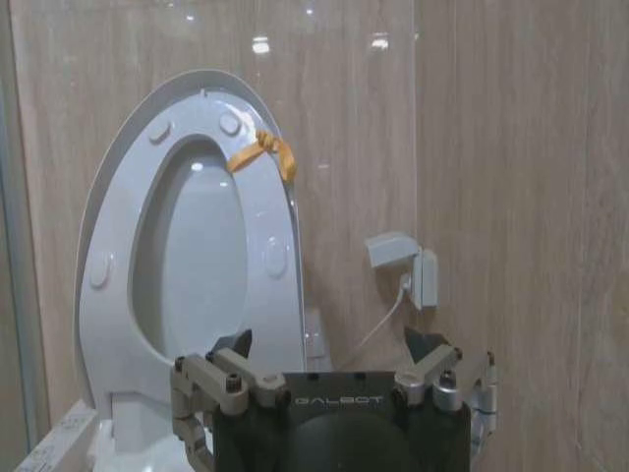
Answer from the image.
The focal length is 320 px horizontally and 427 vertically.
- Which one is deeper in the image, point (341, 165) or point (434, 300)?
- Point (341, 165)
- Which is closer to where the photo was taken from, point (182, 136) or point (197, 35)?
- Point (182, 136)
- How far away does point (25, 441) sit from the point where this was shot? Answer in cm.
- 79.9 centimeters
